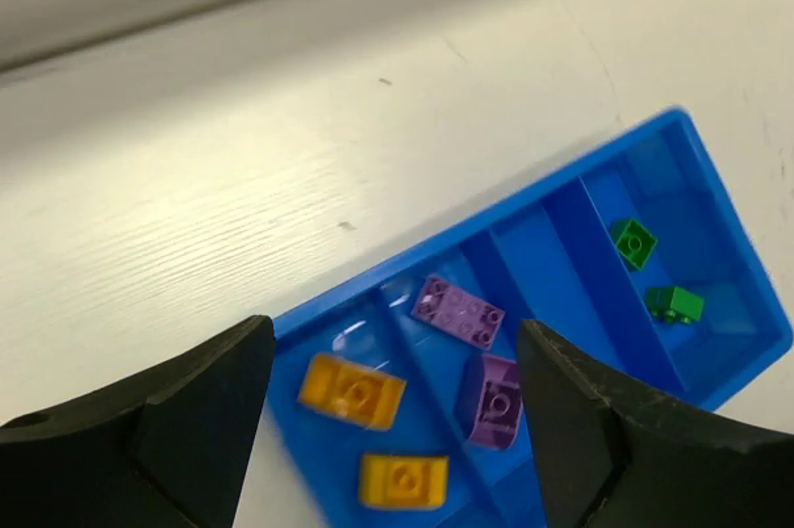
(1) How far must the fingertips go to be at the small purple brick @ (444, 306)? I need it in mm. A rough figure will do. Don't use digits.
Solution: two hundred eighteen millimetres
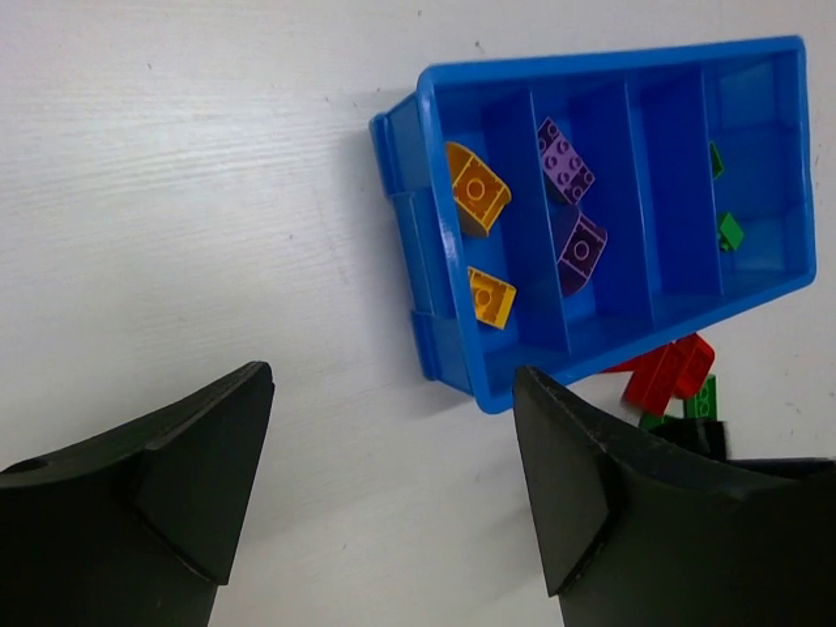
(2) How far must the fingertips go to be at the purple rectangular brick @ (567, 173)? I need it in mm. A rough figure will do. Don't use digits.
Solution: two hundred ninety-one millimetres
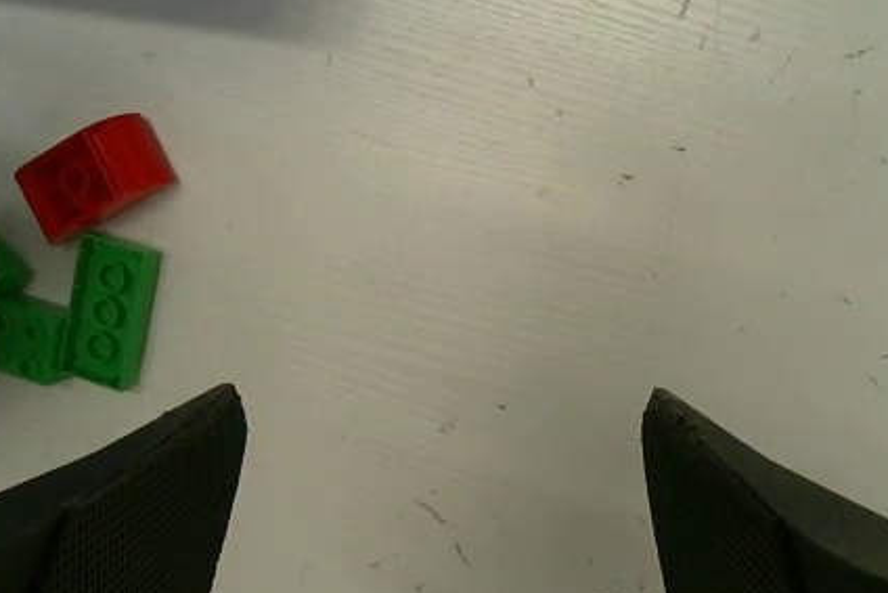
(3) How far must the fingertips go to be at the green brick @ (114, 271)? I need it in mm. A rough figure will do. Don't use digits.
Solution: two hundred fifty-five millimetres
